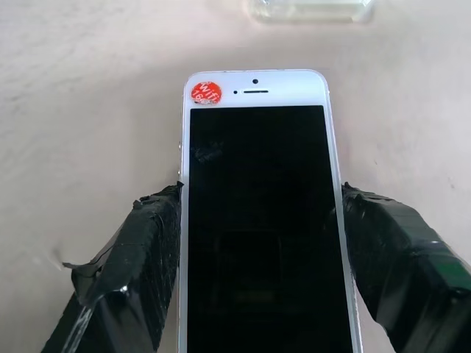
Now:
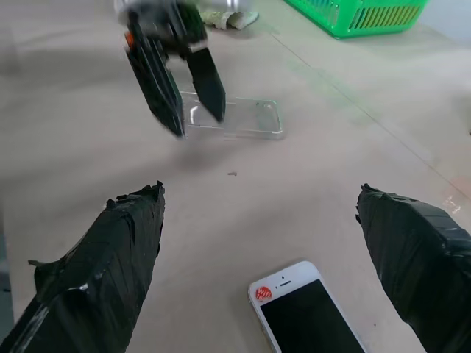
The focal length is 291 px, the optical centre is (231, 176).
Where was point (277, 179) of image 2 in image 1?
out of view
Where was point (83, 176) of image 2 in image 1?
out of view
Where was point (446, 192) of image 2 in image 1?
out of view
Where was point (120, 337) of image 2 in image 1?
on the gripper
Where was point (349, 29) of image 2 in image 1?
out of view
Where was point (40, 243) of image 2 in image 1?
out of view
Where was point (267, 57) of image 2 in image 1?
out of view
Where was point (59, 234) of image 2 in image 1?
out of view
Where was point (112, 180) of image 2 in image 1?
out of view
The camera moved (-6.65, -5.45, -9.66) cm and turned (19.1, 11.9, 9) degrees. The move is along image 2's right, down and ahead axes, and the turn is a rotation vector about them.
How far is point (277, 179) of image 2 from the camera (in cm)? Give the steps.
Match in image 1: out of view, so can't triangulate
Depth by eye ≈ 27.5 cm
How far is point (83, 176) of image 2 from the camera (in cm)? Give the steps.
Match in image 1: out of view, so can't triangulate
Depth by eye ≈ 24.2 cm
